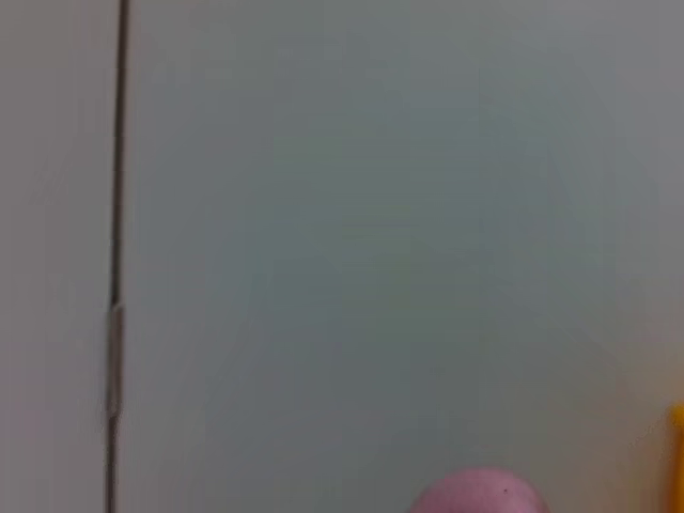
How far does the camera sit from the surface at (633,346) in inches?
Around 16.1 in.
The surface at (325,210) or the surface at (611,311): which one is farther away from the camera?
The surface at (611,311).
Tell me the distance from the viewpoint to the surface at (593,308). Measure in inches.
Around 15.1 in.
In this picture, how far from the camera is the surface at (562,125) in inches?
Around 13.7 in.
